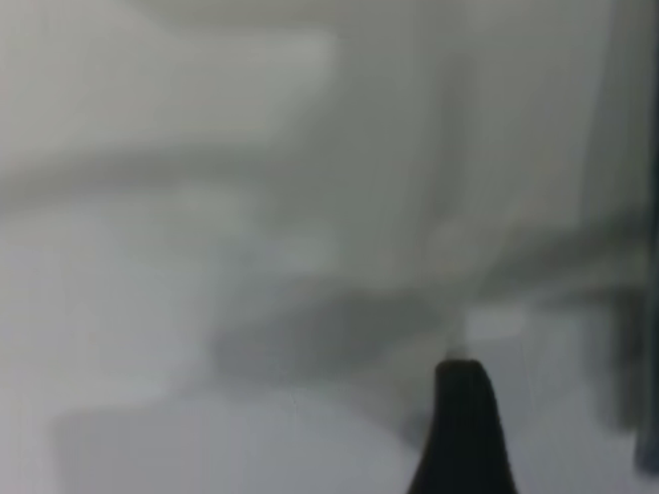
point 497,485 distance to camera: 9.1 centimetres
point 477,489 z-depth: 9.0 centimetres
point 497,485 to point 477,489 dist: 0.3 centimetres
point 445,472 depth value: 9.4 centimetres
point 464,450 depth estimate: 9.8 centimetres
